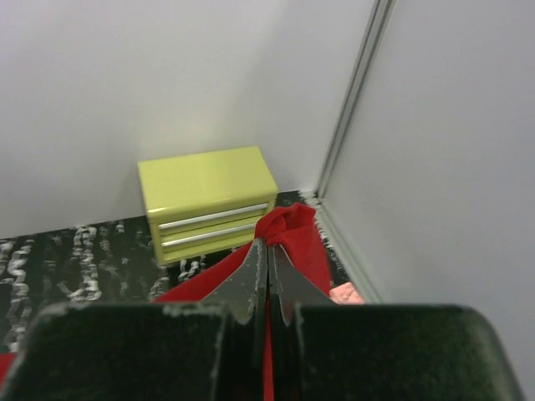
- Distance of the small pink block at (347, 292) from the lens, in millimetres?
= 696
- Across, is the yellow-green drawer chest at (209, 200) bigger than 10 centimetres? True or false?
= True.
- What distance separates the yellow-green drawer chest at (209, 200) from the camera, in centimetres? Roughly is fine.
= 67
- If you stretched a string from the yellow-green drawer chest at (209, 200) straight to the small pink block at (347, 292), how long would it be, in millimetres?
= 349
